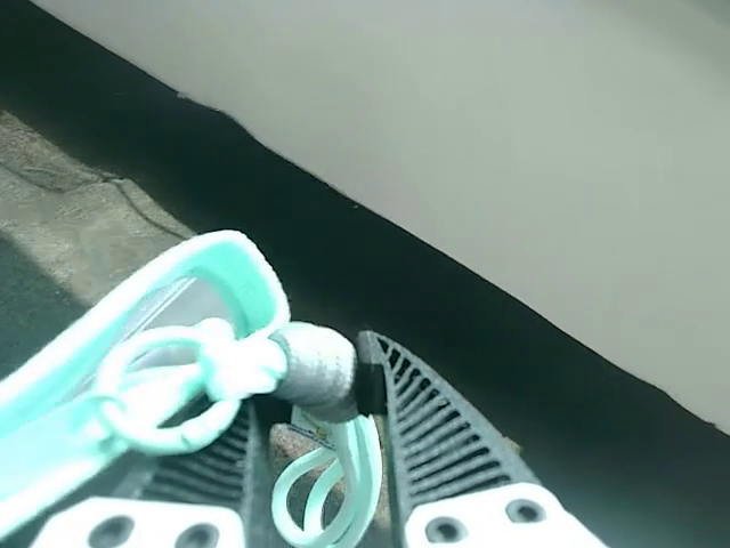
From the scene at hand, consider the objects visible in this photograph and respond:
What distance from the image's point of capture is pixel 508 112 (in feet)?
0.968

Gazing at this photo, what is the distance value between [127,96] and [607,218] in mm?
344

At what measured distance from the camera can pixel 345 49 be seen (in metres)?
0.299

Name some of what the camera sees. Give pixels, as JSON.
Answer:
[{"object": "pull cord", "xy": [319, 363]}]

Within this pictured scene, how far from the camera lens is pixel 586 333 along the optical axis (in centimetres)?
37.1

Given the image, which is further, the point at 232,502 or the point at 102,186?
the point at 102,186

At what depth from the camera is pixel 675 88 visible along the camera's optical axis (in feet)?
0.837

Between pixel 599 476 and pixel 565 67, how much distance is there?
230 mm

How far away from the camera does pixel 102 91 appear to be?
37.8 centimetres

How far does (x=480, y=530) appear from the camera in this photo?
0.250 feet

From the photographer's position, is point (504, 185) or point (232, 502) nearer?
point (232, 502)

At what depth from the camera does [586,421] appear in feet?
1.061

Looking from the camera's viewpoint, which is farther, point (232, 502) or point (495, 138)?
point (495, 138)

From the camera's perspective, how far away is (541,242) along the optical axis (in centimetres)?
35.2

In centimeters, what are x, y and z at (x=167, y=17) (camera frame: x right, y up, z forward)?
(-12.0, 15.4, 32.4)

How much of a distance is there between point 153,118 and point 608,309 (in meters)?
0.350

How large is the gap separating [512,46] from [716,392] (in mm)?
269

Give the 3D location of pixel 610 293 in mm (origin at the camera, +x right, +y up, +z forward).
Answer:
(171, -19, 353)
